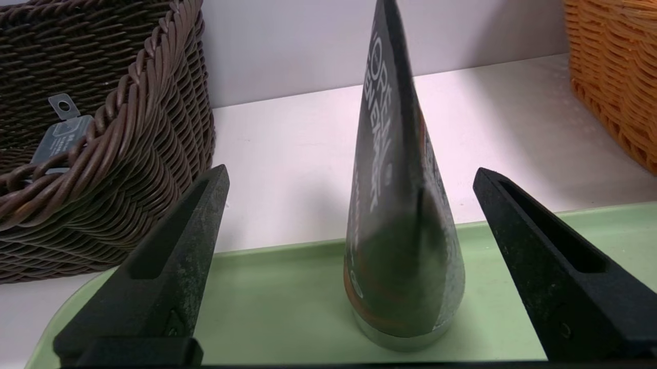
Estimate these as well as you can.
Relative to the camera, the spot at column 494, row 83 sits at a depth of 10.4 in.
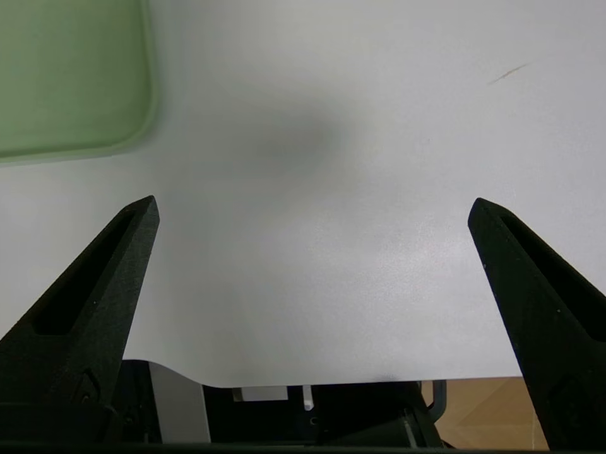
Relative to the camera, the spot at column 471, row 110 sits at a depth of 9.5 in.
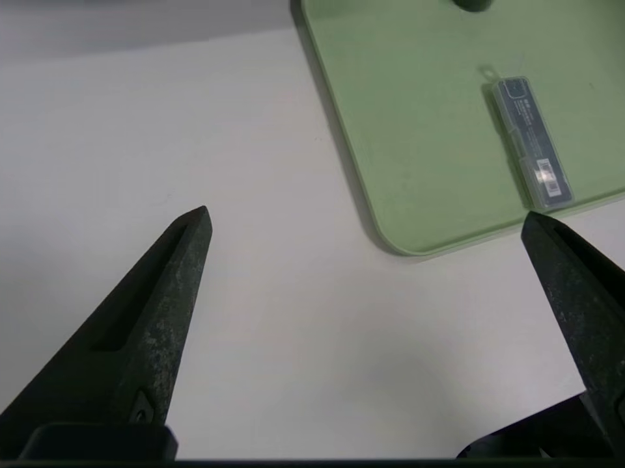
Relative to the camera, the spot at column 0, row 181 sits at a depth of 11.8 in.
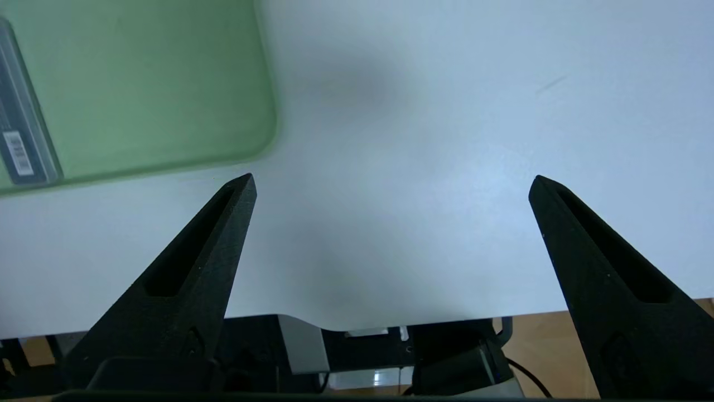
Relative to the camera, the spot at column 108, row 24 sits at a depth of 10.5 in.
